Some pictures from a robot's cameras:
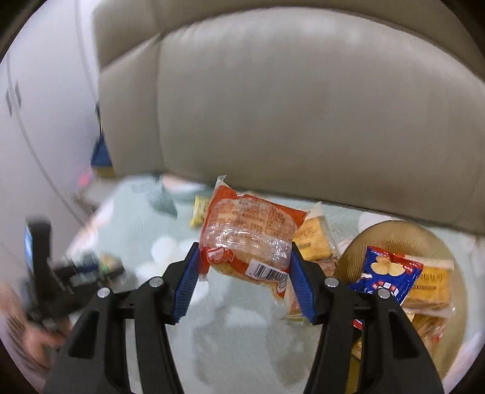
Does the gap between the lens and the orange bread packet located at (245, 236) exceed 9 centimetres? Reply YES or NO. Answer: YES
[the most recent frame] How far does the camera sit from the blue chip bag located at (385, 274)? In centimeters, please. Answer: approx. 16.5 centimetres
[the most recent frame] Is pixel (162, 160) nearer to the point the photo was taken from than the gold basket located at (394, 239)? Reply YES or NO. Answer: NO
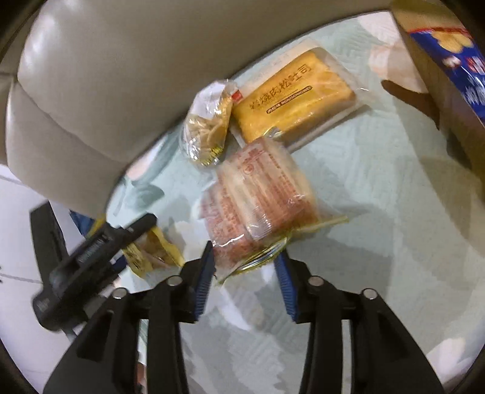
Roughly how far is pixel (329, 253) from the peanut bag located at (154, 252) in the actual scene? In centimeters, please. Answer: approx. 18.1 centimetres
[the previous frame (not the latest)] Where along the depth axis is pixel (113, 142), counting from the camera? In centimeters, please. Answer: approx. 43.8 centimetres
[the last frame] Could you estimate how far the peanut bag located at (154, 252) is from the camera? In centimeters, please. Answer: approx. 19.3 centimetres
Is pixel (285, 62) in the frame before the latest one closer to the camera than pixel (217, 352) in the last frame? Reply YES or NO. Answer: NO
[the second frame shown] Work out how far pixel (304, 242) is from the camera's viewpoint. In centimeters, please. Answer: approx. 13.4 centimetres
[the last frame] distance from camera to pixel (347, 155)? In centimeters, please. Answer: approx. 12.5 centimetres
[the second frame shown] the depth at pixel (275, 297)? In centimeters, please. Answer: approx. 13.5 centimetres
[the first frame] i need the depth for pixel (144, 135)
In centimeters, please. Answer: approx. 39.2 centimetres
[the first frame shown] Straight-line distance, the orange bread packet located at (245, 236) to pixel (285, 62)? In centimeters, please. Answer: approx. 25.3 centimetres
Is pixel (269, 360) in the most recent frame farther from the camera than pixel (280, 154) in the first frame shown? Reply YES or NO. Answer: NO
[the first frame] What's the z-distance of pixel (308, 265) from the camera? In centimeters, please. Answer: approx. 9.4 centimetres
